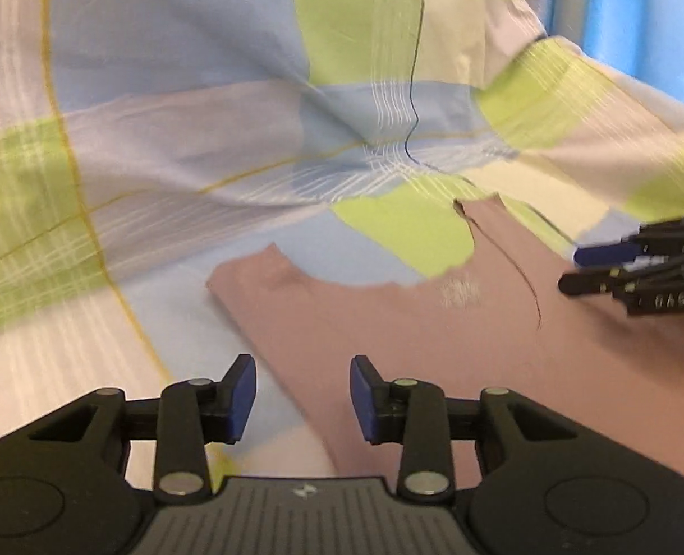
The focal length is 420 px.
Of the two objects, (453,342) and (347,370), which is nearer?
(347,370)

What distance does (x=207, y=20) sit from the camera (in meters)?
0.19

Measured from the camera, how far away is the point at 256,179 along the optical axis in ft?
0.92

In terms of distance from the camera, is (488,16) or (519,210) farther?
(488,16)

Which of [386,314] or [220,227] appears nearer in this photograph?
[386,314]

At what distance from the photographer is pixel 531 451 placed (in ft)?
0.22

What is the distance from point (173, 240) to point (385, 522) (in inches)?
9.17

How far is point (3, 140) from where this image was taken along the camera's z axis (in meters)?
0.14

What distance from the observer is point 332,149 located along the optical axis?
33.1 centimetres

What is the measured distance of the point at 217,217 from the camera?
0.870 ft

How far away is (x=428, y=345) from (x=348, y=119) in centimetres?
20.5

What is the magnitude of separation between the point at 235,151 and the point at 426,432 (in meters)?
0.23

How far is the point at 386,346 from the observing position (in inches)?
8.49

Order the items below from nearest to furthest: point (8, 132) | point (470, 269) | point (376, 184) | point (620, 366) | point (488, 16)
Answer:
1. point (8, 132)
2. point (620, 366)
3. point (470, 269)
4. point (376, 184)
5. point (488, 16)

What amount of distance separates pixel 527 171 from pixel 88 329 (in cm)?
47.3

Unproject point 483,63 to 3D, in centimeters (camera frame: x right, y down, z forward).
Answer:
(19.2, -27.7, 47.7)

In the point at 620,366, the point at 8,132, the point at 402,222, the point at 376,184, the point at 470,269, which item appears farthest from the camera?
the point at 376,184

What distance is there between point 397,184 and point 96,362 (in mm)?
284

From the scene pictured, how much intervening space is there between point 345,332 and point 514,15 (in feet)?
1.74

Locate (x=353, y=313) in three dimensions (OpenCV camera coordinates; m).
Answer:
(0.007, 0.020, 0.231)

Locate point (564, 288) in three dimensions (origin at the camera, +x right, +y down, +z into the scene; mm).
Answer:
(162, 9, 274)

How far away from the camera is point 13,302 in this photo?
0.596 feet

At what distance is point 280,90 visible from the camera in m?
0.26
